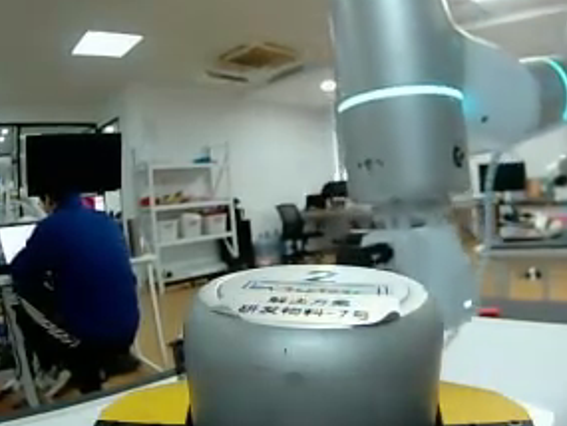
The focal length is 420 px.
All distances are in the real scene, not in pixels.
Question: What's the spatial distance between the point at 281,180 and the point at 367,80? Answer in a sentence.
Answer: A string stretched from the point at 281,180 to the point at 367,80 would measure 584 cm.

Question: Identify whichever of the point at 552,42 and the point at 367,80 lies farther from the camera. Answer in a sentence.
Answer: Between the point at 552,42 and the point at 367,80, the one lying at greater depth is the point at 552,42.

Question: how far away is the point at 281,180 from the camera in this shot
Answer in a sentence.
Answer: Measured from the camera, the point at 281,180 is 611 cm away.

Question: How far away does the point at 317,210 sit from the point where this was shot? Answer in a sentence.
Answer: The range from the camera to the point at 317,210 is 615 cm.

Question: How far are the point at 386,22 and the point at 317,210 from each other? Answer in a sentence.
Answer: A straight line from the point at 386,22 to the point at 317,210 would be 590 cm long.

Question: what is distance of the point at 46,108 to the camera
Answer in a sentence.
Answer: From the look of it, the point at 46,108 is 528 cm from the camera.

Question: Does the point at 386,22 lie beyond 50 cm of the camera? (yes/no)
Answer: no

